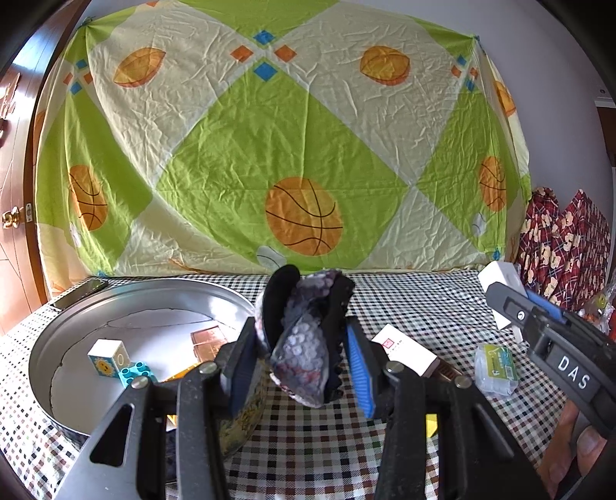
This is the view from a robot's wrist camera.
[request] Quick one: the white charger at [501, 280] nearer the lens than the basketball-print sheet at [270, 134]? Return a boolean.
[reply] true
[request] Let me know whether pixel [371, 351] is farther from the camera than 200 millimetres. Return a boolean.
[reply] false
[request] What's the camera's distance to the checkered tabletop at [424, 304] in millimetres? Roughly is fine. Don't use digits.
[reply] three hundred eighty-four millimetres
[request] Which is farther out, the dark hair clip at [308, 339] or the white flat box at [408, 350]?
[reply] the white flat box
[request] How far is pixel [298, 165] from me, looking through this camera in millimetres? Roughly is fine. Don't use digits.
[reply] four hundred sixteen millimetres
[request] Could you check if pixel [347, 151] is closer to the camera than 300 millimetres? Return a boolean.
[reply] false
